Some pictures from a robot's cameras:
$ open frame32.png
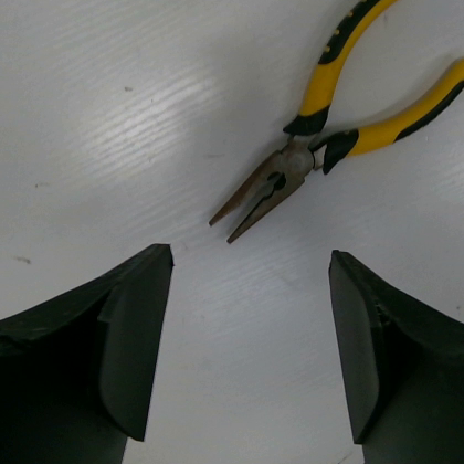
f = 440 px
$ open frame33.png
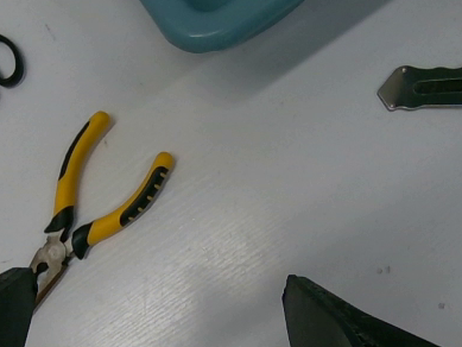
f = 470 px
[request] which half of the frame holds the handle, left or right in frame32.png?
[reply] right
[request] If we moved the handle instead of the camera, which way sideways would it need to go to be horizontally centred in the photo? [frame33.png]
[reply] right
